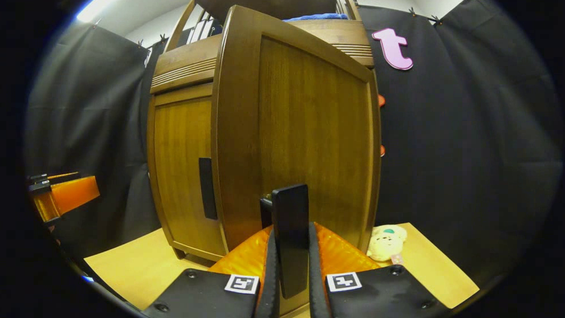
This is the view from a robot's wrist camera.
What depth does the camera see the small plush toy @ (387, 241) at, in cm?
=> about 48.5 centimeters
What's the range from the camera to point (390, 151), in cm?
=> about 72.8 centimeters
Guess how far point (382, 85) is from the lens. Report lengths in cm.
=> about 69.2 centimeters
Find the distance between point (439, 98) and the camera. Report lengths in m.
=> about 0.616 meters
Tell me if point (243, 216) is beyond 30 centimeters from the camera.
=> no
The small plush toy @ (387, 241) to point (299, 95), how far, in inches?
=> about 23.6 inches
